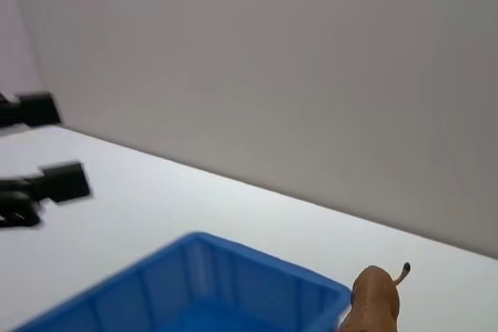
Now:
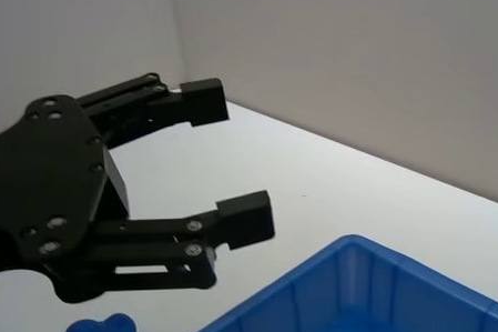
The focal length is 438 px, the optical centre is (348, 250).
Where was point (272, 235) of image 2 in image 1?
[88, 193]
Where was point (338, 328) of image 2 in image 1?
[191, 314]
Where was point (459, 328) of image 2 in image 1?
[284, 295]
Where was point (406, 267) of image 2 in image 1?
[240, 252]
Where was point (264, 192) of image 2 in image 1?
[81, 164]
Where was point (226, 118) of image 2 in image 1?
[58, 123]
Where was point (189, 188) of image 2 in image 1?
[51, 216]
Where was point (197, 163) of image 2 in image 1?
hidden
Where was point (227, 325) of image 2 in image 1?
[78, 305]
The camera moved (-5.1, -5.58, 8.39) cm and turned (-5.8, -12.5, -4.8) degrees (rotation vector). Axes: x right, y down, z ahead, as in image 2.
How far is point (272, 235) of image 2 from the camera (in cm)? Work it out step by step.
Match in image 1: (88, 193)
Lens distortion: small
Without the rotation = (88, 193) rotated by (5.8, 12.5, 4.8) degrees = (207, 138)
Disparity in y = 138 − 235 = -97 px
Pixels from centre = 138 − 250 = -112 px
Depth = (focal length × move down − pixels from centre × move ahead) ÷ disparity = (438 × (-5.58) − (-112) × 8.39) ÷ (-97) = (-2444.04 − (-939.68)) ÷ (-97) = -1504.36 ÷ (-97) = 15.5 cm
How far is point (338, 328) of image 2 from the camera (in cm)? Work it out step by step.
Match in image 1: (191, 314)
Lens distortion: small
Without the rotation = (191, 314) rotated by (5.8, 12.5, 4.8) degrees = (291, 258)
Disparity in y = 258 − 328 = -70 px
Pixels from centre = 258 − 250 = 8 px
Depth = (focal length × move down − pixels from centre × move ahead) ÷ disparity = (438 × (-5.58) − 8 × 8.39) ÷ (-70) = (-2444.04 − 67.12) ÷ (-70) = -2511.16 ÷ (-70) = 35.9 cm
